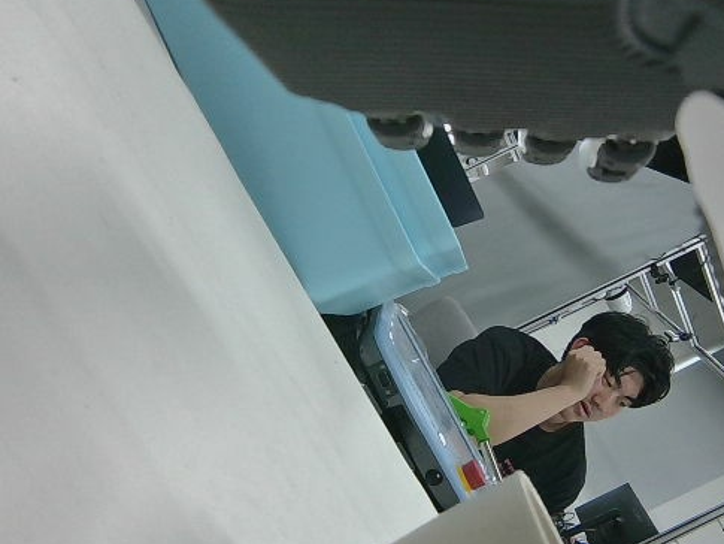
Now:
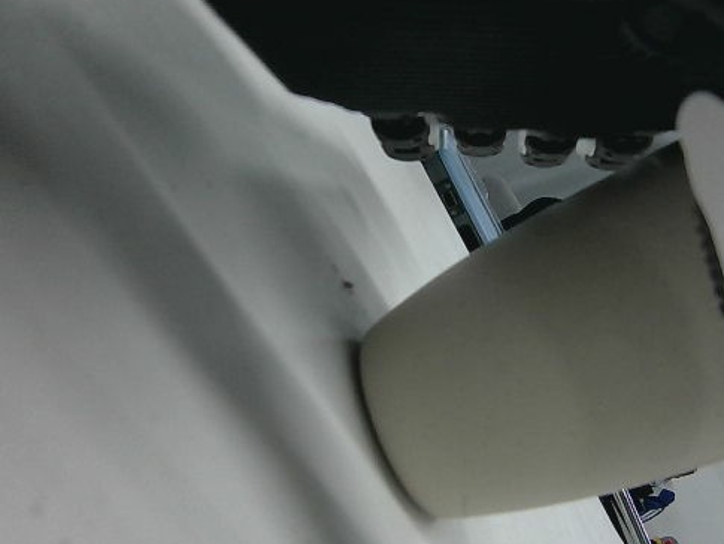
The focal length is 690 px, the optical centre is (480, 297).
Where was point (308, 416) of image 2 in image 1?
out of view
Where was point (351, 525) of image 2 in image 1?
out of view
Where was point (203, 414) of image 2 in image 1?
out of view
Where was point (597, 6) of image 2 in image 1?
on the gripper
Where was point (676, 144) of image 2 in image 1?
on the gripper
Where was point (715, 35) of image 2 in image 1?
on the gripper
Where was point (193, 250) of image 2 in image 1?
out of view
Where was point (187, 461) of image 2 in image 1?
out of view
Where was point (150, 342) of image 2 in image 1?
out of view
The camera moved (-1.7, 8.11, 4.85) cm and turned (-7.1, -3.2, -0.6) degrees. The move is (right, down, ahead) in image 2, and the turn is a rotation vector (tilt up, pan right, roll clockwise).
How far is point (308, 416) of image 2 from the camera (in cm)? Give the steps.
Same point in image 1: out of view, so can't triangulate
Depth by eye ≈ 13.5 cm
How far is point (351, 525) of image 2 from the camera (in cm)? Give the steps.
Same point in image 1: out of view, so can't triangulate
Depth by eye ≈ 13.2 cm
